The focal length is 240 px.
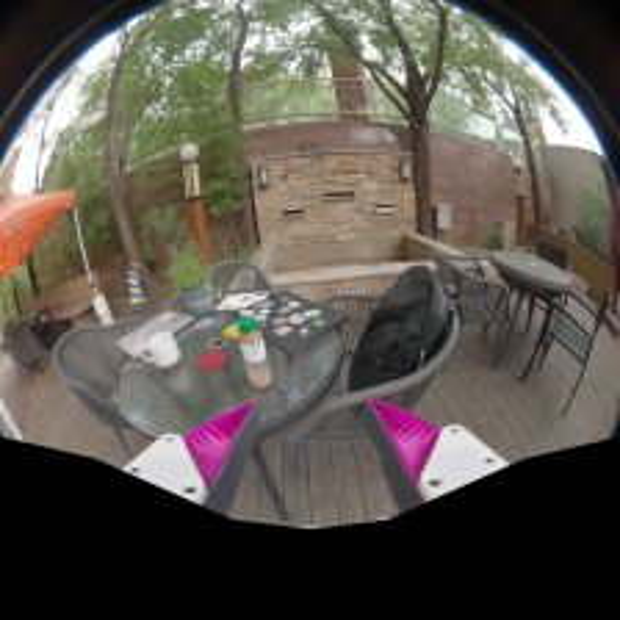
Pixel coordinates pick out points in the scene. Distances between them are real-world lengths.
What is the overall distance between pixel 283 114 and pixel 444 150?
2.854 meters

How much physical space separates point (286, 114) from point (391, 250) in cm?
284.6

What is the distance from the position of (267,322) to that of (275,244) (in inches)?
119.94

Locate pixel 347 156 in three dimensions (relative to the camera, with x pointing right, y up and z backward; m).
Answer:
(0.567, 2.305, -3.120)

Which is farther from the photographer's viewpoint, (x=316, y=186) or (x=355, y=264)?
(x=355, y=264)

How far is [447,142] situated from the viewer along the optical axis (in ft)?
10.015

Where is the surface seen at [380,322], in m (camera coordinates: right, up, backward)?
(0.236, -0.047, -0.787)

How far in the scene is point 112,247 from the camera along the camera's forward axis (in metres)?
3.073

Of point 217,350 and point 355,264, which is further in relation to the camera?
point 355,264

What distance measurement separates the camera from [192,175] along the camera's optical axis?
90.13 inches

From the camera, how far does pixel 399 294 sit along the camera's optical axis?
0.709m

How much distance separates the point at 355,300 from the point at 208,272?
0.637m

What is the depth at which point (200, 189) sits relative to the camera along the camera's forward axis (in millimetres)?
2499

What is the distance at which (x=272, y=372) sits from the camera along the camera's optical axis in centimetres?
59.0

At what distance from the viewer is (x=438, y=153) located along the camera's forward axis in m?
3.175

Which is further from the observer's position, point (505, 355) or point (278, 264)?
point (278, 264)

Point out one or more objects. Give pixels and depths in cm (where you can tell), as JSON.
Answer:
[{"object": "round glass table", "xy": [167, 402]}, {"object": "stone fireplace wall", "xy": [327, 189], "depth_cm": 334.1}, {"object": "black mesh chair", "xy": [444, 355]}, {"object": "orange umbrella", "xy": [29, 228]}, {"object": "plastic bottle", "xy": [253, 355], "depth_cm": 49.9}, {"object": "white cup", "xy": [164, 350], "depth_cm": 58.5}]

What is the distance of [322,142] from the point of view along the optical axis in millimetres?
3057
